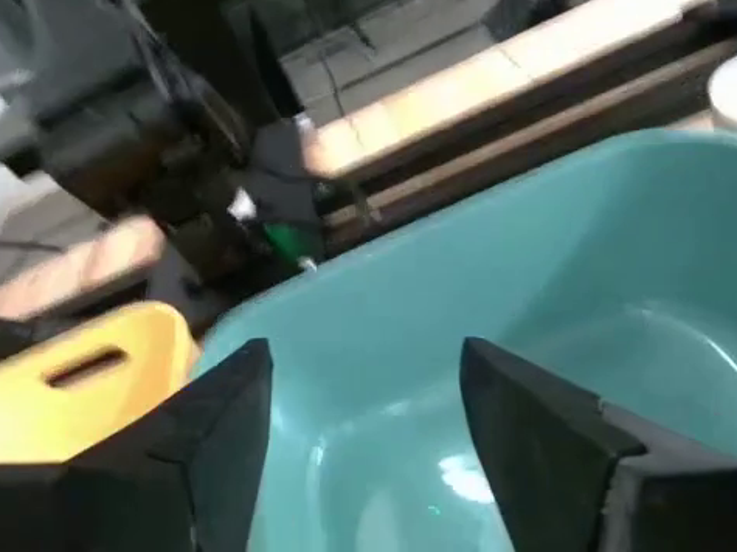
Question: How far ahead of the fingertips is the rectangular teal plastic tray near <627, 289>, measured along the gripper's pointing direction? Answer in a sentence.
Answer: Along the tool axis, the rectangular teal plastic tray near <627, 289> sits beyond the tool tip by 92 mm.

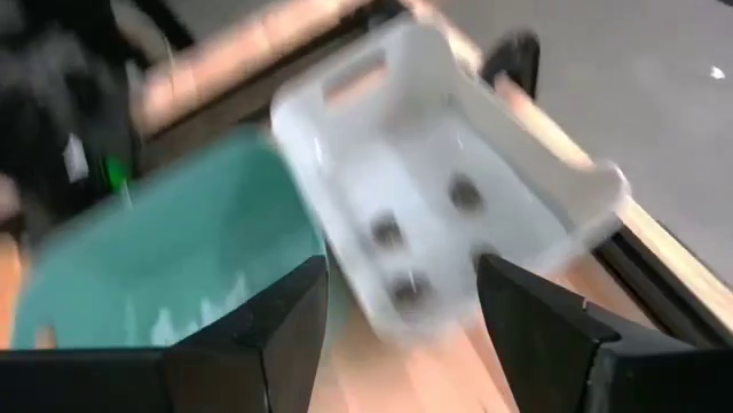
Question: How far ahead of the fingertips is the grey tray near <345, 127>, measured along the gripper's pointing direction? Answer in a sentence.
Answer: Along the tool axis, the grey tray near <345, 127> sits beyond the tool tip by 206 mm.

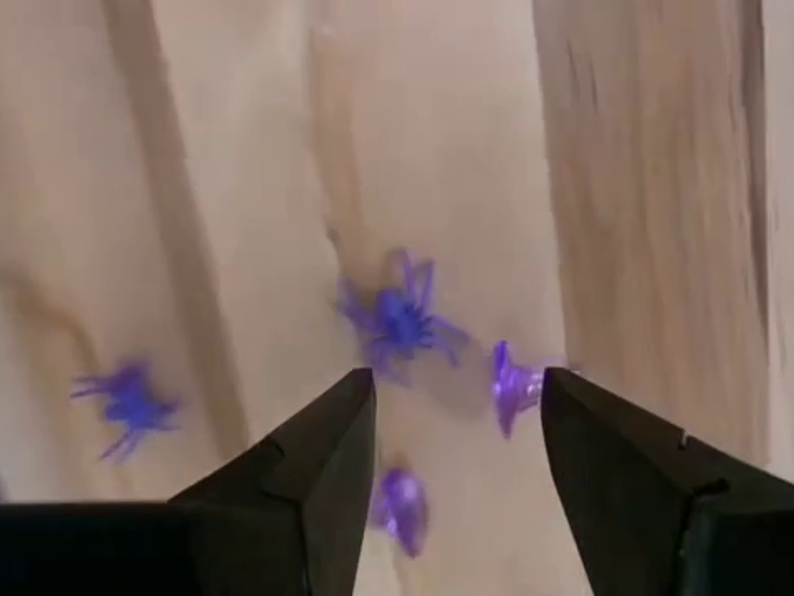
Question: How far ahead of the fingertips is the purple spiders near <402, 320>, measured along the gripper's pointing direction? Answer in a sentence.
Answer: Along the tool axis, the purple spiders near <402, 320> sits beyond the tool tip by 27 mm.

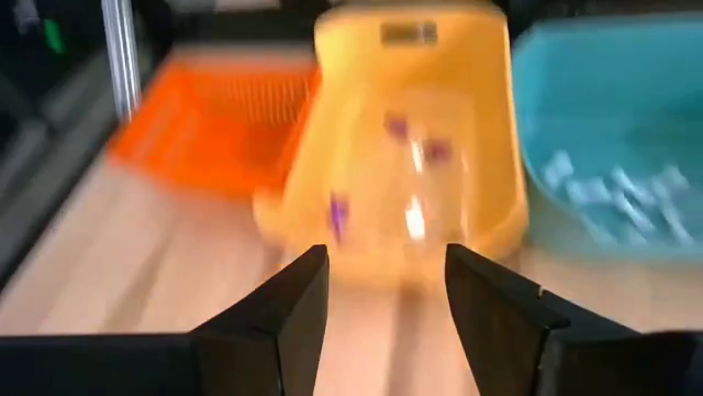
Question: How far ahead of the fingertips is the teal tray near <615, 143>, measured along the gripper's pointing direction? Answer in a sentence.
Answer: Along the tool axis, the teal tray near <615, 143> sits beyond the tool tip by 169 mm.

